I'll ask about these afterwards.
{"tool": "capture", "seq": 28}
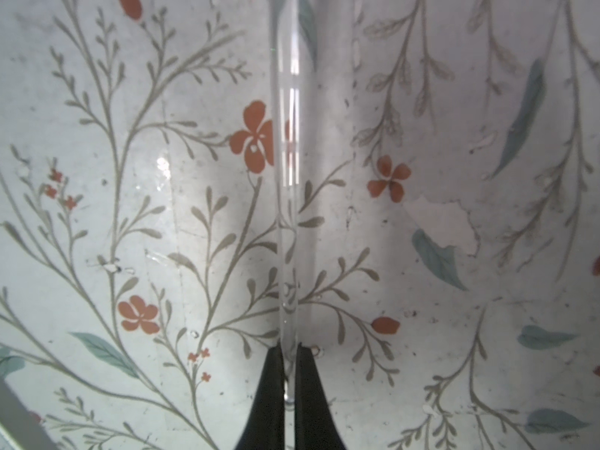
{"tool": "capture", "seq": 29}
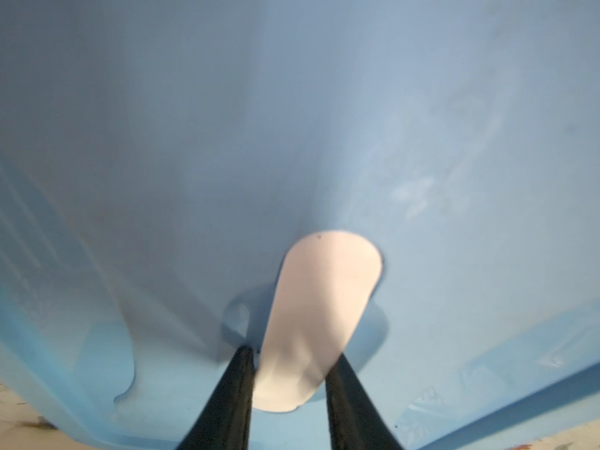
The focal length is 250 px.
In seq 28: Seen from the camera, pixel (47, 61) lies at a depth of 7 centimeters.
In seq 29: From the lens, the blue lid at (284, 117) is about 5 centimeters away.
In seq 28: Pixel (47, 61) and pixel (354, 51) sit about 9 centimeters from each other.
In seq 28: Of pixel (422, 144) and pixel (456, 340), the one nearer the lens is pixel (422, 144).
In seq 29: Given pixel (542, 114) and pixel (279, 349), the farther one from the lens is pixel (279, 349).
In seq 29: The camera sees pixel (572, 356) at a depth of 10 centimeters.
